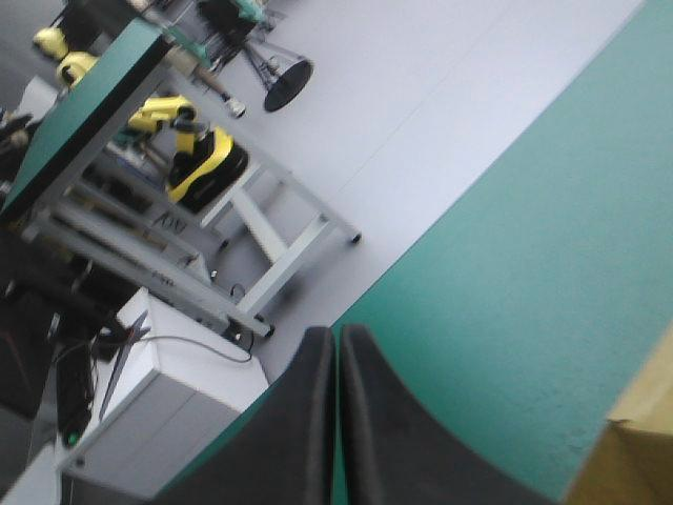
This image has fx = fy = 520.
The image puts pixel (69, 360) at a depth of 1.83 m.
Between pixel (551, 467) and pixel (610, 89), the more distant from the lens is pixel (610, 89).
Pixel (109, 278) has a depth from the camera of 2.34 m.
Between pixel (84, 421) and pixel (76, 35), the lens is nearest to pixel (84, 421).
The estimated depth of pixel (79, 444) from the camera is 1.47 m.
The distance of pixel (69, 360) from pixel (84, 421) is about 0.37 m.
